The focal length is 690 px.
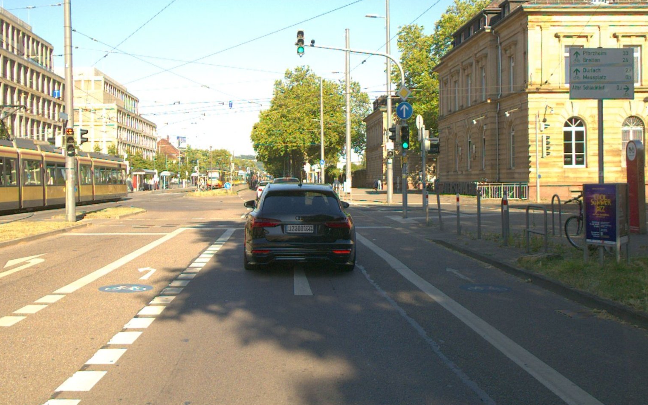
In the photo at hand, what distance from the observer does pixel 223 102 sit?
3568cm

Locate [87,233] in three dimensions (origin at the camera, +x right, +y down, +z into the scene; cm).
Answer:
(-658, 83, 1901)

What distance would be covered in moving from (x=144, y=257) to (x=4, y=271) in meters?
2.79

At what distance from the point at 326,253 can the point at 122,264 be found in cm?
403

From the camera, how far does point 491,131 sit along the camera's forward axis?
44.2 meters

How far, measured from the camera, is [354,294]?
9333 mm

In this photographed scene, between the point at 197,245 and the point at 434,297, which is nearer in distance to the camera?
the point at 434,297

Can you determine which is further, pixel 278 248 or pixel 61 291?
pixel 278 248

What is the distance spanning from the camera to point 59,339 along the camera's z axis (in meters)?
6.57

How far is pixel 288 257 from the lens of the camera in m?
10.4

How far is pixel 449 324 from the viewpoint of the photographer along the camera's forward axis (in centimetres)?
743

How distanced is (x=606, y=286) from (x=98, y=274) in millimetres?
7403

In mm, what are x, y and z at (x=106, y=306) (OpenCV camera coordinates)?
(-2609, 1187, 8240)

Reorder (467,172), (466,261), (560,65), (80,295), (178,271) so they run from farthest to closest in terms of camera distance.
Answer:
(467,172), (560,65), (466,261), (178,271), (80,295)

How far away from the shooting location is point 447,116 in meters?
54.1

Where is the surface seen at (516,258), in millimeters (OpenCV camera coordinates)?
(3361, 935, 12174)

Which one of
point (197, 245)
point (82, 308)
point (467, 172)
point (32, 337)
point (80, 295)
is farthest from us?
point (467, 172)

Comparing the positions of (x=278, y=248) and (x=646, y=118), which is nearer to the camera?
(x=278, y=248)

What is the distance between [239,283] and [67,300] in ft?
8.31

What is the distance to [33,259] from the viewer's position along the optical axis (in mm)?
12697

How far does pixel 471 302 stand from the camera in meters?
8.81

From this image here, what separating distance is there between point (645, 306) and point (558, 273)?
8.62ft

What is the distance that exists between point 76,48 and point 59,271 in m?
15.1
